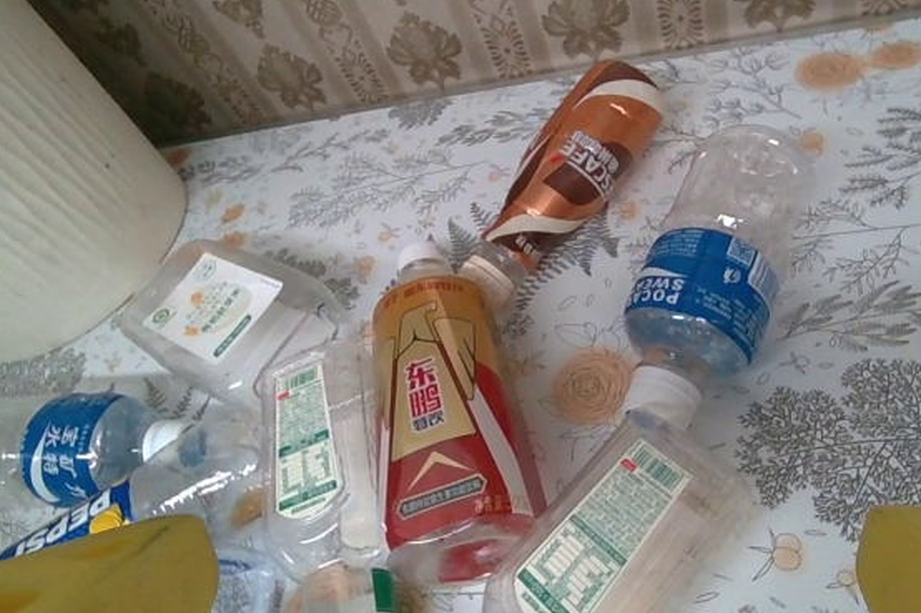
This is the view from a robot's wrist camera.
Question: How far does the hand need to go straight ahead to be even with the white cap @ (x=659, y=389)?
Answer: 6.5 inches.

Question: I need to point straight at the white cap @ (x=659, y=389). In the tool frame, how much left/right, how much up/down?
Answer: 2.2 inches to the right / 3.3 inches down.

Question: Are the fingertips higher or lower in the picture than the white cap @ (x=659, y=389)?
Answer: Lower.

